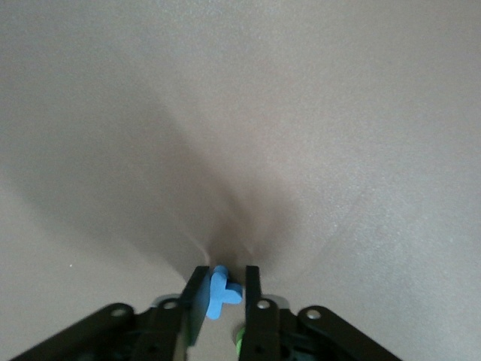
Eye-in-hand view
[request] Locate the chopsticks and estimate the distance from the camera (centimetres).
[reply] no chopsticks in view
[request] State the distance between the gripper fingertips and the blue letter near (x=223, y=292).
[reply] approximately 1 cm
